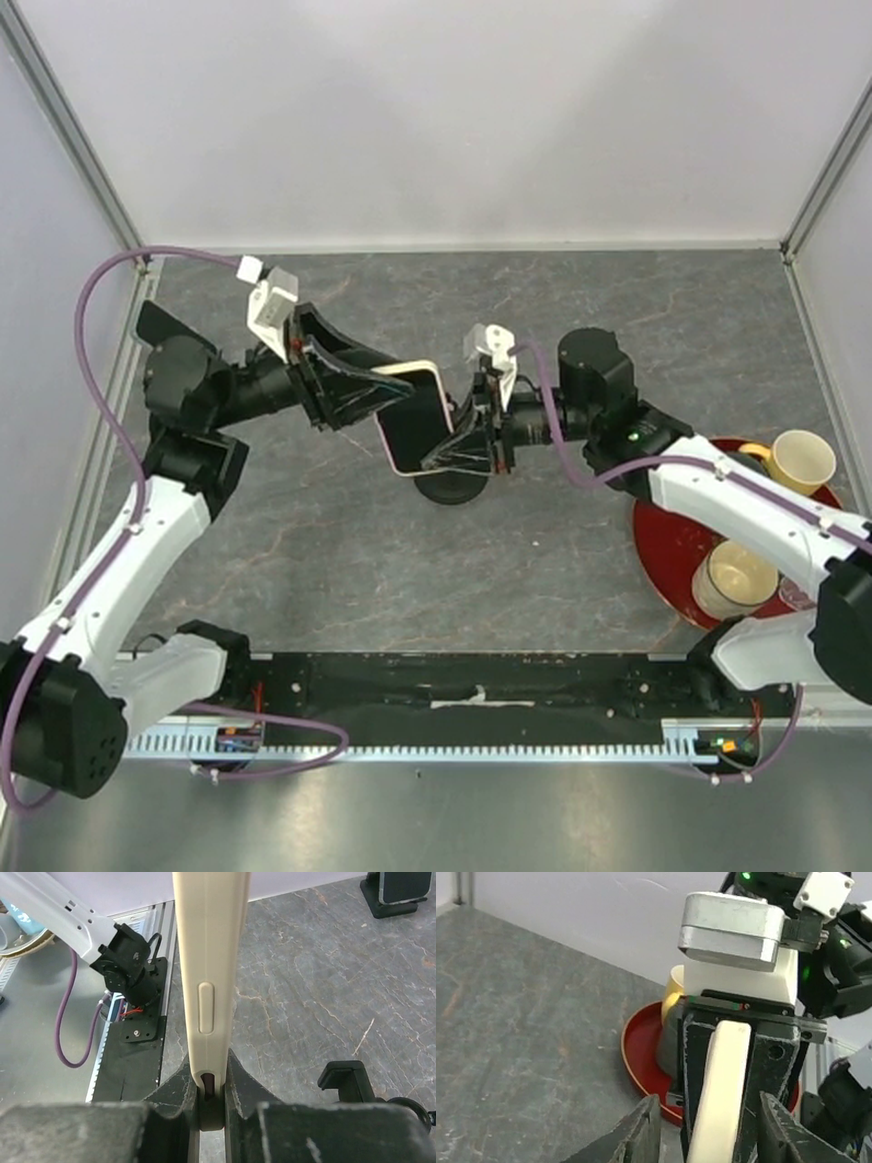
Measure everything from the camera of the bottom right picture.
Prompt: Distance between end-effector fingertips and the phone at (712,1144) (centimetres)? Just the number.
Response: 3.2

